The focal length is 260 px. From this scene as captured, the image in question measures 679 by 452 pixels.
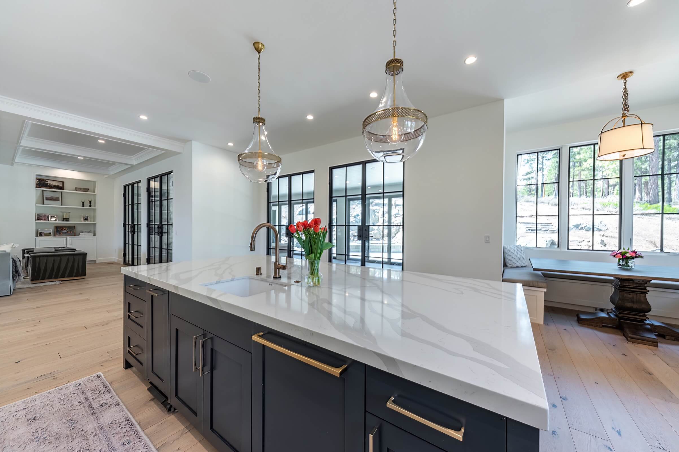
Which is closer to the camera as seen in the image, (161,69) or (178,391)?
(178,391)

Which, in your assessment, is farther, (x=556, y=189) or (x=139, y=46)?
(x=556, y=189)

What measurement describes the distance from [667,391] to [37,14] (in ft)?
18.4

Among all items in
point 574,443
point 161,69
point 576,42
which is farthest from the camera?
point 161,69

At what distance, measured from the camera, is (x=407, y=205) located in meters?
4.08

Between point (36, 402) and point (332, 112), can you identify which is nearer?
point (36, 402)

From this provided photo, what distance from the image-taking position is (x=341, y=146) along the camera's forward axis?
4876 mm

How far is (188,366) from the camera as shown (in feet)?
4.60

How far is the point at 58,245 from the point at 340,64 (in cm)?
966

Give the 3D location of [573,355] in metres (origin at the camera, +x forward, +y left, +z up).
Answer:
(2.46, -2.24, -1.24)

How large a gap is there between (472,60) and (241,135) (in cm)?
381

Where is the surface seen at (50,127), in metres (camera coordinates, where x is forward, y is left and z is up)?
(4.26, 4.81, 1.64)

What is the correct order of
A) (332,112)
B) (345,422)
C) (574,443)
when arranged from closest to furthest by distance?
(345,422) < (574,443) < (332,112)

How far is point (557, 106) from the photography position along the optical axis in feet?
12.1

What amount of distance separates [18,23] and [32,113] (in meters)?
2.17

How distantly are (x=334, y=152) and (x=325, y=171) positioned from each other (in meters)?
0.40

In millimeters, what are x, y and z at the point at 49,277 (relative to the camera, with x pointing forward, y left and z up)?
(5170, 5873, -1035)

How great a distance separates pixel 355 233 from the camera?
4836 millimetres

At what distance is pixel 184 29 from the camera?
7.04 feet

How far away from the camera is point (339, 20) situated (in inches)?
80.2

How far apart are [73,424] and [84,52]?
121 inches

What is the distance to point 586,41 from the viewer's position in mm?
2237

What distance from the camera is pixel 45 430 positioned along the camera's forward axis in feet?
4.95
